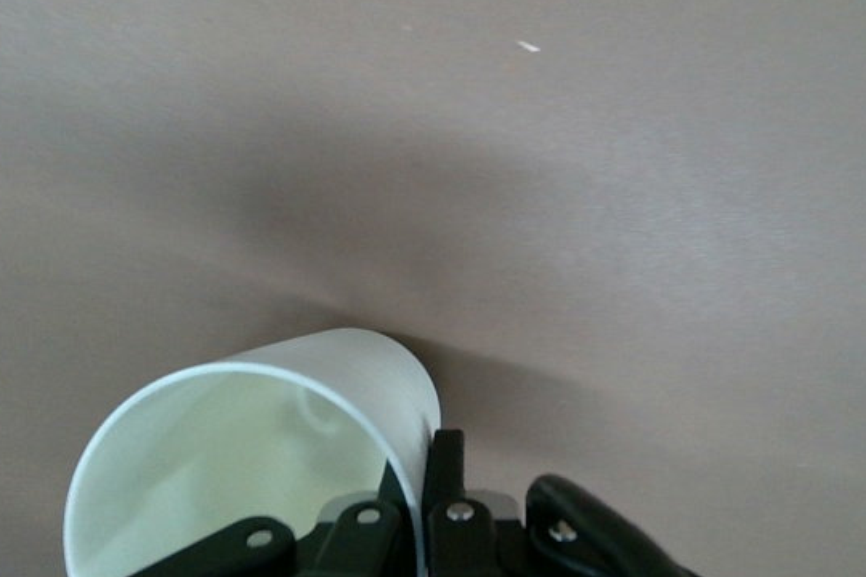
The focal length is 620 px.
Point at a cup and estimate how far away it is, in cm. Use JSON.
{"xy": [287, 427], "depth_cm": 20.0}
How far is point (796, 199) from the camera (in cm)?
19.6
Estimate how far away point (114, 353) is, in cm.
20.8
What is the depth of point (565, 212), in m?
0.199
